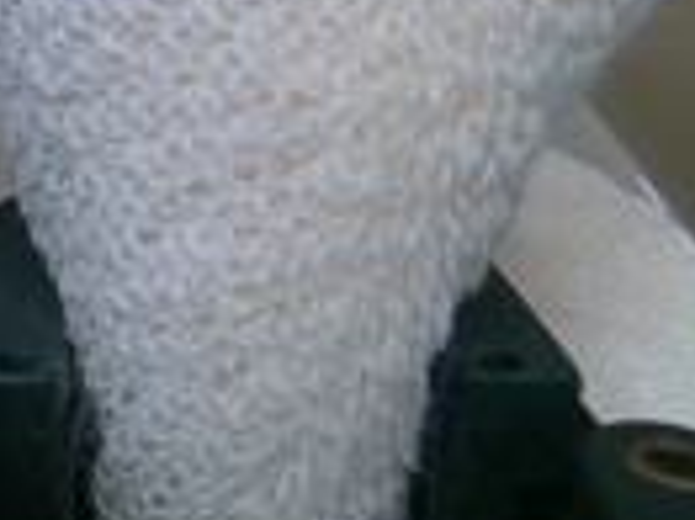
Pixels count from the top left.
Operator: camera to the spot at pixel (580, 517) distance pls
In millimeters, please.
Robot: 76 millimeters
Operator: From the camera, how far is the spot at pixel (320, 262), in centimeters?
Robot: 8.1 centimeters
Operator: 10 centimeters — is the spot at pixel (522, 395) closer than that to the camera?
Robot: yes
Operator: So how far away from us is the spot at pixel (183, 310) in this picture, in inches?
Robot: 3.1 inches
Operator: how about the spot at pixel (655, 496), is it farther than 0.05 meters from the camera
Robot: yes
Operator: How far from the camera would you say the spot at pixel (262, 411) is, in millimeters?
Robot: 80 millimeters
